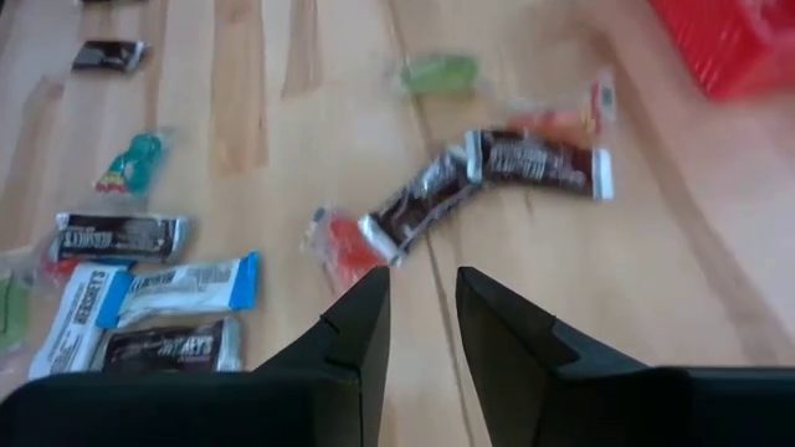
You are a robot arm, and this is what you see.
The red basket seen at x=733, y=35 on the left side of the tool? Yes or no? no
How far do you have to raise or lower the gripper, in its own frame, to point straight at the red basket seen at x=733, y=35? Up 2.8 inches.
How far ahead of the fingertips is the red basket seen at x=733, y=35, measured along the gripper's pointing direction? Approx. 3.8 inches.
